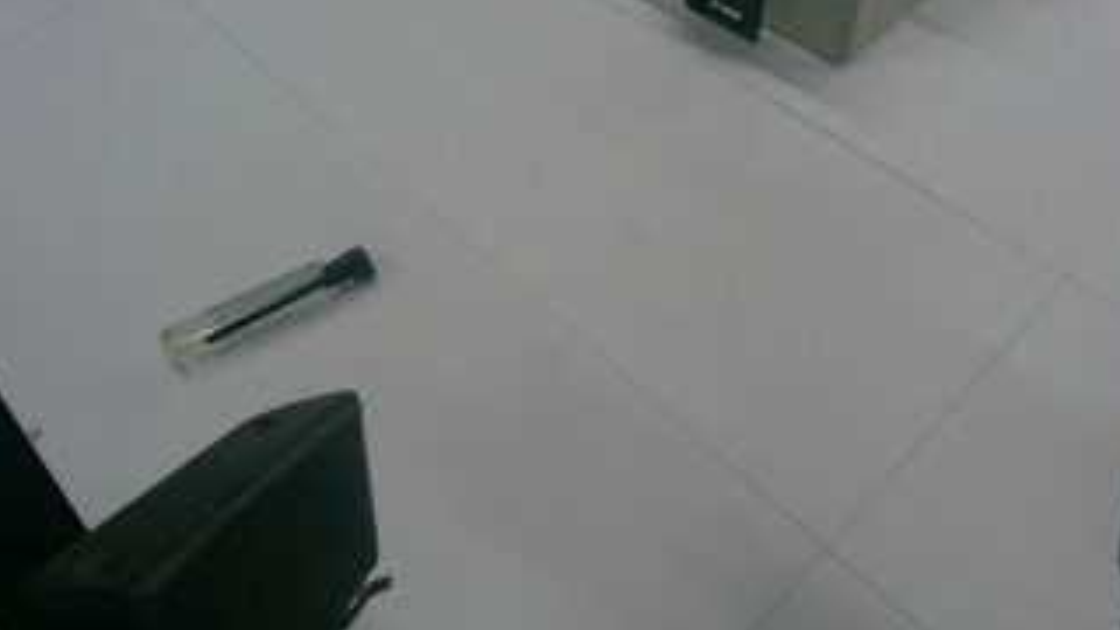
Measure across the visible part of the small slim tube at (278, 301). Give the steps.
Physical size ≈ 5.2 cm
Opposite edges: (168, 353), (368, 259)
Size in pixels = √((368 - 168)² + (353 - 259)²) = 221 px
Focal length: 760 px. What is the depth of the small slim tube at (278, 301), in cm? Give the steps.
Distance from the camera = focal length · physical size / size in pixels = 760 · 5.2 / 221 = 17.9 cm
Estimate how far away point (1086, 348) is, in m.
0.179
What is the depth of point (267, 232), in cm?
20.8
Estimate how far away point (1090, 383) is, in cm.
17.4
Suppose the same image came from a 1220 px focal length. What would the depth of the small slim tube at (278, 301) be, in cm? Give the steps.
Distance from the camera = focal length · physical size / size in pixels = 1220 · 5.2 / 221 = 28.7 cm
